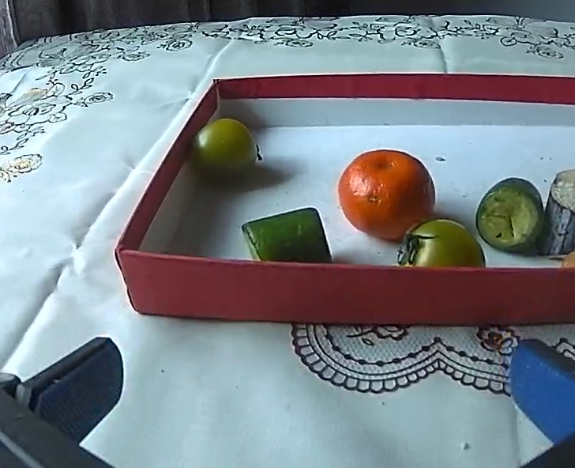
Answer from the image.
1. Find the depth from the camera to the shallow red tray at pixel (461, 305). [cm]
about 21.6 cm
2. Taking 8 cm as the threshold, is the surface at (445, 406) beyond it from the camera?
yes
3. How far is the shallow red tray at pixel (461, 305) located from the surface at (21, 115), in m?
about 0.397 m
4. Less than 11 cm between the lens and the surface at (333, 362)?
no
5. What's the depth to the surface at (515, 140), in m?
about 0.343 m
